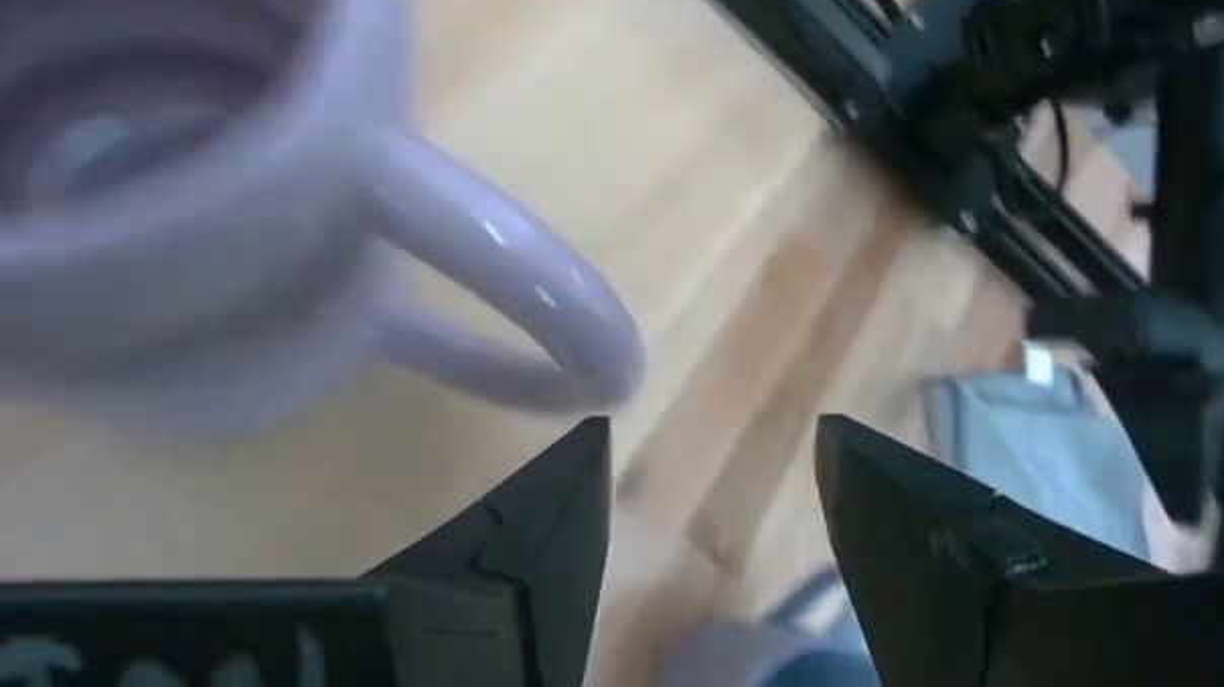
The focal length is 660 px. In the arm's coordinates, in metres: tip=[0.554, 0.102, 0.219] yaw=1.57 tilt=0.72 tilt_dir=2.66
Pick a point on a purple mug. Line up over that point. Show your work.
Purple mug: at (165, 161)
Going straight down, the gripper lands at: (577, 463)
Error right in the picture: about -0.108 m
Error up in the picture: about 0.070 m
Picture right, in the arm's axes = (cos(yaw), sin(yaw)) = (cos(1.57), sin(1.57)) = (0.001, 1.000)
Picture up, in the arm's axes = (-sin(yaw), cos(yaw)) = (-1.000, 0.001)
Move = error right * picture right + error up * picture up = -0.108 * (0.001, 1.000) + 0.070 * (-1.000, 0.001) = (-0.070, -0.108) m
Goal = tip + move = (0.554, 0.102) + (-0.070, -0.108) = (0.484, -0.006) m
Distance to move = sqrt((-0.070)^2 + (-0.108)^2) = 0.129 m
Lined up to begin with (within 0.02 m)? 0.129 >= 0.02, so no
